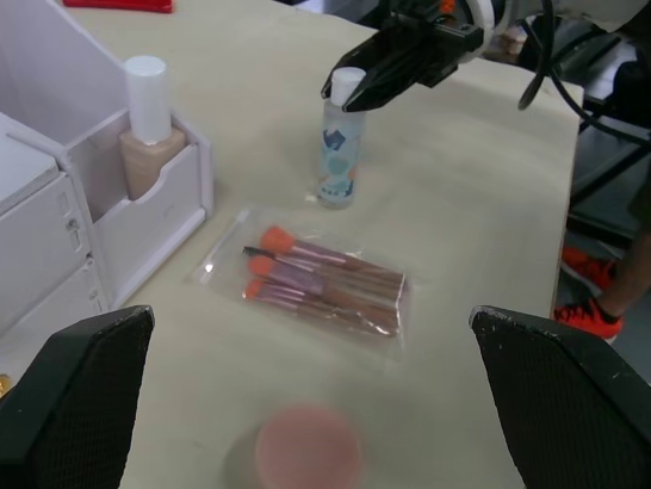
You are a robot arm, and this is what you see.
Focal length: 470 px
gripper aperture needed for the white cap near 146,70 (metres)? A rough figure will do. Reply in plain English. For the white cap near 146,70, the width is 0.02 metres.
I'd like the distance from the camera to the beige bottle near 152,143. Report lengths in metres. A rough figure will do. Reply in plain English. The distance from the camera to the beige bottle near 152,143 is 0.29 metres.
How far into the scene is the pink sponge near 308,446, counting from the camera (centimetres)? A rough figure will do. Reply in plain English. In this image, the depth of the pink sponge near 308,446 is roughly 24 centimetres.
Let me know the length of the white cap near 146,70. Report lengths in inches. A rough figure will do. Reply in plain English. The object referred to as the white cap near 146,70 is roughly 2 inches long.
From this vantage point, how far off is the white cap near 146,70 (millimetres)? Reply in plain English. The white cap near 146,70 has a depth from the camera of 269 millimetres.
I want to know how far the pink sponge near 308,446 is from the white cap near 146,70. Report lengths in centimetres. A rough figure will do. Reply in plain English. Between the pink sponge near 308,446 and the white cap near 146,70, the distance is 23 centimetres.
